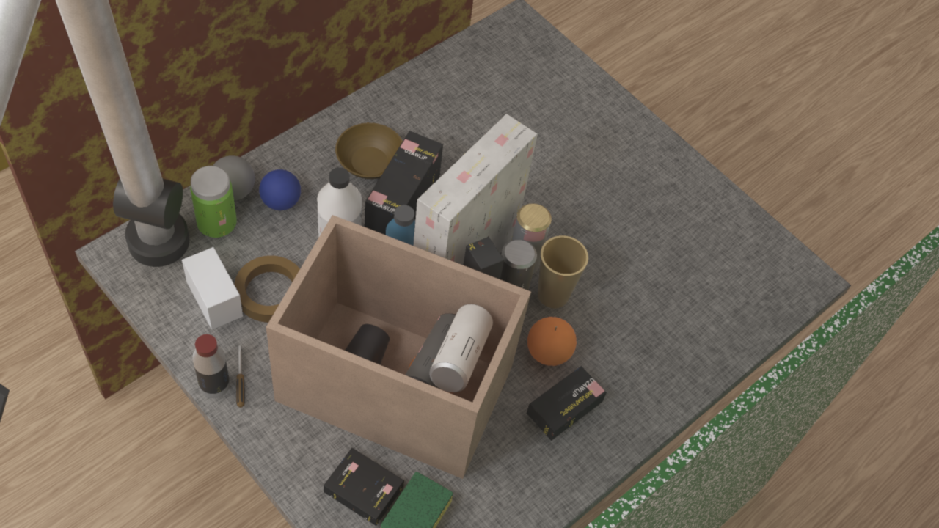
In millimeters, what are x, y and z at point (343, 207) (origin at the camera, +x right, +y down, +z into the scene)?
(-187, -84, 1717)

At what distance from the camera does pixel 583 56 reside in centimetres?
212.8

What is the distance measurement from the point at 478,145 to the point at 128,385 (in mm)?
1201

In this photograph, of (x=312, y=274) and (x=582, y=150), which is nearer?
(x=312, y=274)

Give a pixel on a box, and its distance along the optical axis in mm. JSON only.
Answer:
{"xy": [213, 288], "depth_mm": 1716}

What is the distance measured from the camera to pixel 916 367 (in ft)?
8.807

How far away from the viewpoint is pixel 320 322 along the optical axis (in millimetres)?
1737

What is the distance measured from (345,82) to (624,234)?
2.195ft

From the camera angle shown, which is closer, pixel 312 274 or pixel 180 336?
pixel 312 274

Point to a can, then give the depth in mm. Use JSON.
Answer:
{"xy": [461, 348], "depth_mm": 1549}

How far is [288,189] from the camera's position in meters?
1.835

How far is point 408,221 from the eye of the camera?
1707 millimetres

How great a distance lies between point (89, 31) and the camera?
1351 millimetres

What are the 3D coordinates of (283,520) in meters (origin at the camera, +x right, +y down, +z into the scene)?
(-0.379, 0.523, 2.352)

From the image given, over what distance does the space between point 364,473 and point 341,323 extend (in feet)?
0.855

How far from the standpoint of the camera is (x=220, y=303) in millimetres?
1705

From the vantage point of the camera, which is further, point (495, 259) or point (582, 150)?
point (582, 150)

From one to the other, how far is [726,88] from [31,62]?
77.65 inches

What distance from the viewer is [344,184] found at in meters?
1.689
